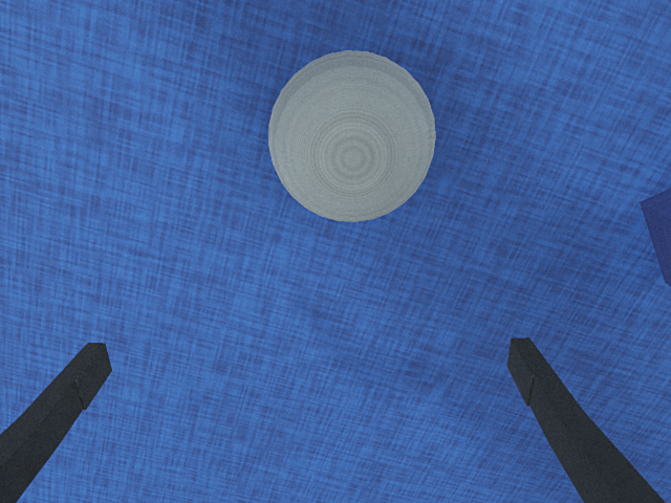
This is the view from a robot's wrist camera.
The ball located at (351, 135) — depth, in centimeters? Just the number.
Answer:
16.5
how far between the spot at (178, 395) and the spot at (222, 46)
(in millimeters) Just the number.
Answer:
200
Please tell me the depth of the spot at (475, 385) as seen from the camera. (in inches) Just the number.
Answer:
11.4
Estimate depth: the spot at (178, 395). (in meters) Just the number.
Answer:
0.296
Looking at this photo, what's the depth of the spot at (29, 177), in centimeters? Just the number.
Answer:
24.1
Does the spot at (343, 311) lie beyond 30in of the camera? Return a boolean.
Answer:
False
